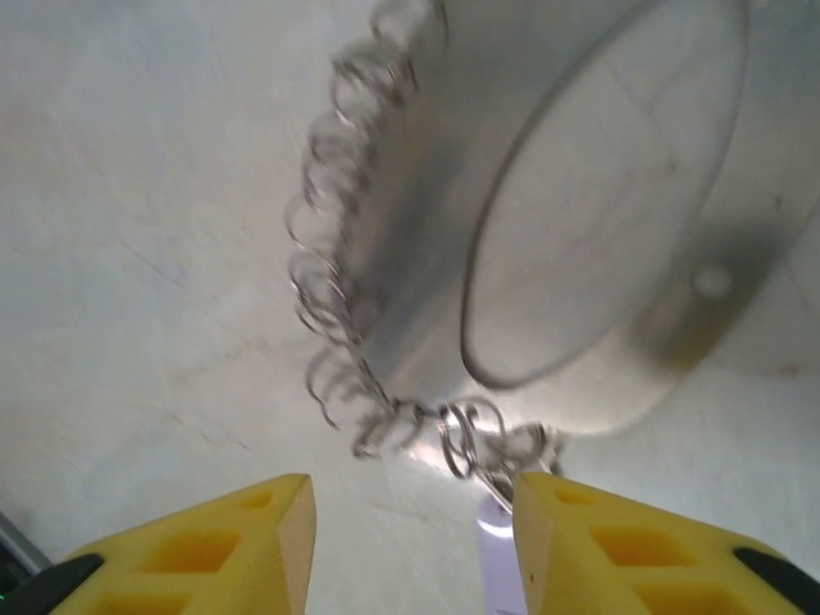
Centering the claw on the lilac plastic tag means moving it 3 cm to the right and 6 cm down.
